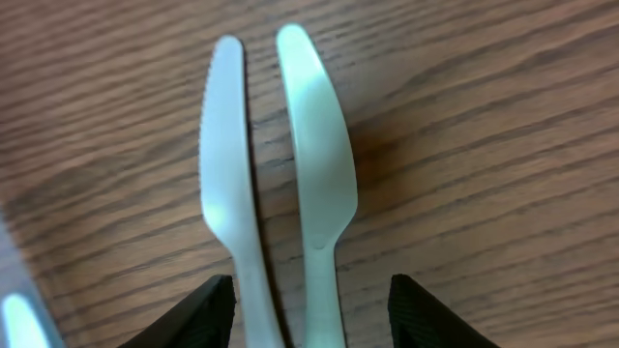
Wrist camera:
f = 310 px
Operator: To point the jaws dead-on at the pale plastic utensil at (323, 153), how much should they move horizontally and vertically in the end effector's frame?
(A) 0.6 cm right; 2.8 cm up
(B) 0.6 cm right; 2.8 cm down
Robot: (A)
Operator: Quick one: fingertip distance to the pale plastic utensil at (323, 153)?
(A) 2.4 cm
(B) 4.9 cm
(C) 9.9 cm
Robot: (B)
